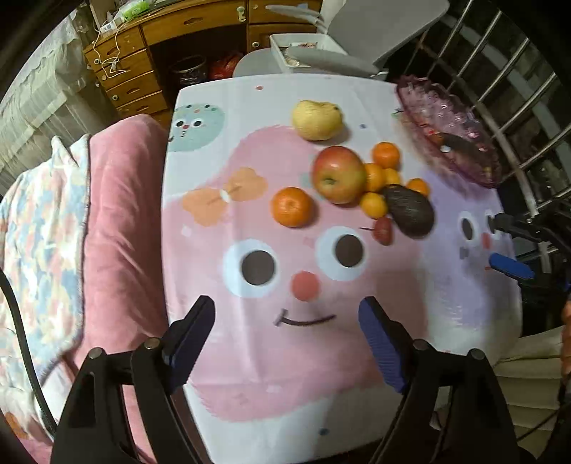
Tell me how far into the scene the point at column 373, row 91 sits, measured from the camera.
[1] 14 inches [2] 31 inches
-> 1
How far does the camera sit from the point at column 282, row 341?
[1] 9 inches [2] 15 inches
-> 1
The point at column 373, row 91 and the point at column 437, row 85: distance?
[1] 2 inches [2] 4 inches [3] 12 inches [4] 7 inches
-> 4
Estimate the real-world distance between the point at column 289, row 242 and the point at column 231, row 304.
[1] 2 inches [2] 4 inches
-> 2
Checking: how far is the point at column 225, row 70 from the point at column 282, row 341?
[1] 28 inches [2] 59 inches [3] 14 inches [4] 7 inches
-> 2
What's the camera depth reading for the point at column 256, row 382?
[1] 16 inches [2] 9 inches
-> 2
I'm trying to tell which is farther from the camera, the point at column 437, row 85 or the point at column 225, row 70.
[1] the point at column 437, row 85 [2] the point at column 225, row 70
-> 2
